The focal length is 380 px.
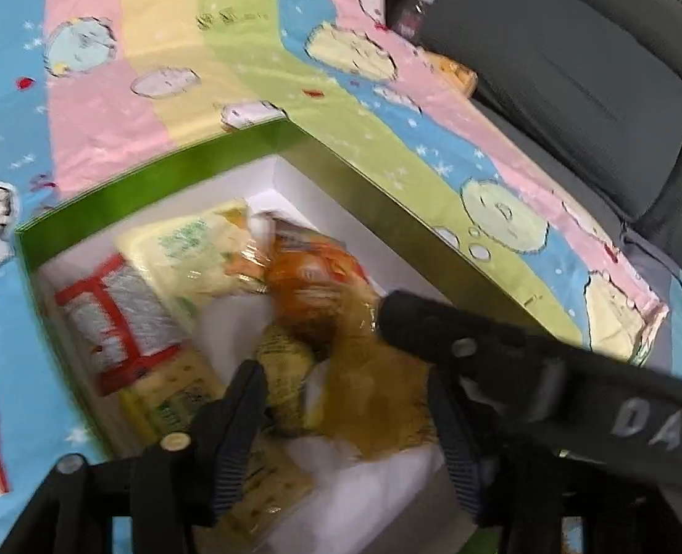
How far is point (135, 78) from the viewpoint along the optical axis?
0.367m

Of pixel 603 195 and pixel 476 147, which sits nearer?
pixel 476 147

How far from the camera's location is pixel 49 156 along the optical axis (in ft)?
0.880

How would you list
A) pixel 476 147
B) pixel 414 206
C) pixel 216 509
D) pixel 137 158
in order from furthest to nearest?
pixel 476 147, pixel 414 206, pixel 137 158, pixel 216 509

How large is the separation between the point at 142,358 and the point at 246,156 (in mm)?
155

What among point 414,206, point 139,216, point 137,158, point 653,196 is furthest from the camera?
point 653,196

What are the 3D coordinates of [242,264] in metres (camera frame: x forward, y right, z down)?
(0.217, -0.058, -0.007)

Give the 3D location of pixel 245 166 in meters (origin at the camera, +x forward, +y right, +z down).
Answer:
(0.262, -0.070, -0.081)

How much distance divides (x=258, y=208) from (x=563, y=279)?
30.9 cm

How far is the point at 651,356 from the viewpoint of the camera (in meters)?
0.353

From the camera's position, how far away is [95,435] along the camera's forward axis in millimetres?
108

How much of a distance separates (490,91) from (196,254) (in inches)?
24.57

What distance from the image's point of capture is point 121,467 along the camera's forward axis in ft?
0.229

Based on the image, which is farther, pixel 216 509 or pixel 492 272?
pixel 492 272

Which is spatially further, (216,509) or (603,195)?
(603,195)

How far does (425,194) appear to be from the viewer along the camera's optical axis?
1.201 ft

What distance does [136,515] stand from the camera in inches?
2.04

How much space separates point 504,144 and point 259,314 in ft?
1.595

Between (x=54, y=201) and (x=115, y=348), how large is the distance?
164 millimetres

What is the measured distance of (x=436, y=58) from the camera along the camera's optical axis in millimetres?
594

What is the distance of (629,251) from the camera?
1.742 feet

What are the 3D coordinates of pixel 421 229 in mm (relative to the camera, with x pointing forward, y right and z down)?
(215, 46, -27)

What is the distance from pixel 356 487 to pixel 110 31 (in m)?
0.595
